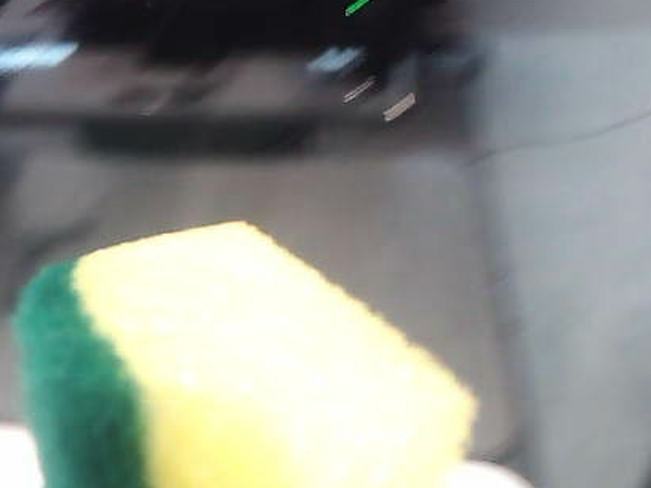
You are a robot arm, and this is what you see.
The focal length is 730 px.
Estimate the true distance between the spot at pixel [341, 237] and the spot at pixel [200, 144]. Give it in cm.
27.8

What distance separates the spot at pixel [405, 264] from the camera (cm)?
78.5

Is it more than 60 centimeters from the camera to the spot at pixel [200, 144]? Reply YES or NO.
YES.

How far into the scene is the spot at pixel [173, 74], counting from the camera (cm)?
108.6

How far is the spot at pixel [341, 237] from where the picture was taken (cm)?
82.6

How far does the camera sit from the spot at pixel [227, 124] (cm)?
99.3

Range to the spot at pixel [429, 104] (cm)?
104.2

